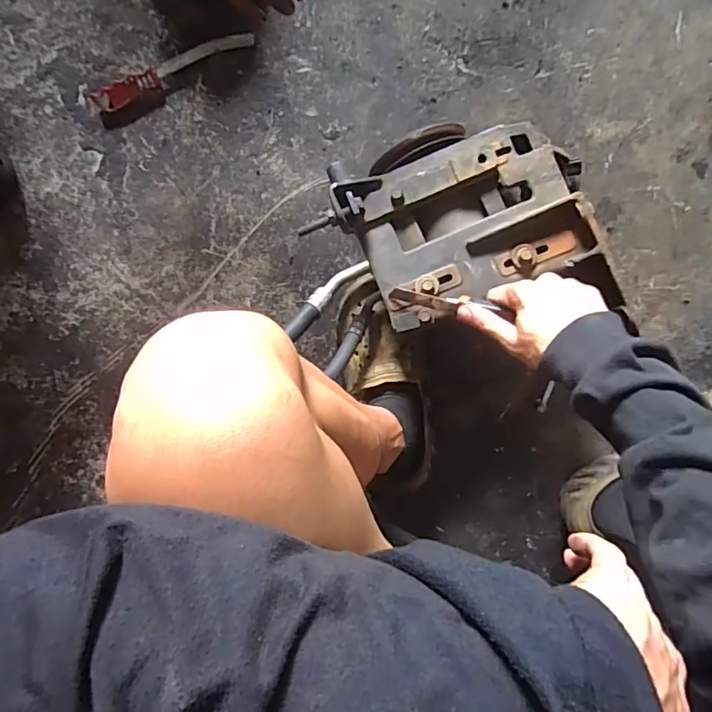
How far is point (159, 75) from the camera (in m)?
0.676
